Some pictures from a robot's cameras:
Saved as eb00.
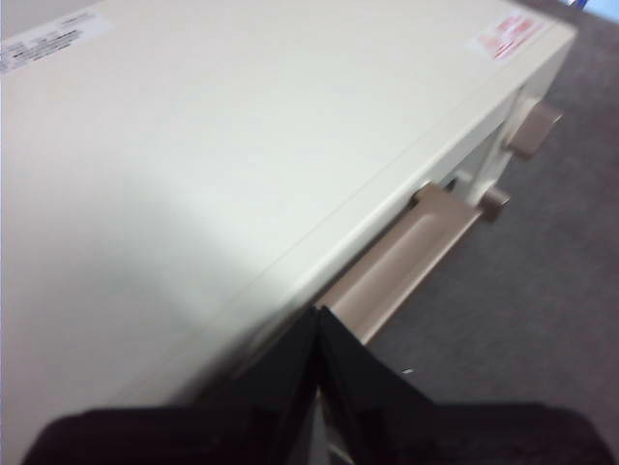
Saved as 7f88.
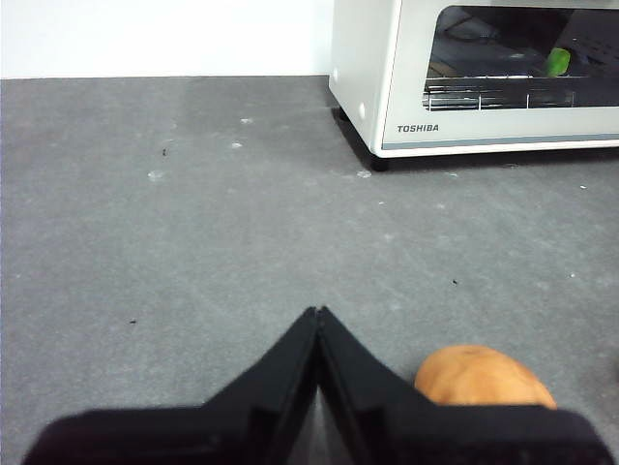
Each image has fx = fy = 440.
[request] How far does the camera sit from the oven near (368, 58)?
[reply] about 41.7 centimeters
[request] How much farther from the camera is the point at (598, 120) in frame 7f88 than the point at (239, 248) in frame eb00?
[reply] 29.4 centimeters
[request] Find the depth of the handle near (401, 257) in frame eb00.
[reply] about 17.4 centimeters
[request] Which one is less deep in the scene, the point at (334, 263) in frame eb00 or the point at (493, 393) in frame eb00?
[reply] the point at (334, 263) in frame eb00
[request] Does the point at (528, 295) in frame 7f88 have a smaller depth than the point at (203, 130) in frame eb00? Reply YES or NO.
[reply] NO
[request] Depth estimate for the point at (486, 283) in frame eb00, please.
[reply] about 38.7 centimeters
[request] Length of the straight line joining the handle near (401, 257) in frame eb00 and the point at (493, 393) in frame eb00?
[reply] about 21.8 centimeters
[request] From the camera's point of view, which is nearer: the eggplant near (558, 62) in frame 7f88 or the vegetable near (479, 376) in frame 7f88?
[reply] the vegetable
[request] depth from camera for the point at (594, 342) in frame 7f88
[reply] about 27.9 centimeters
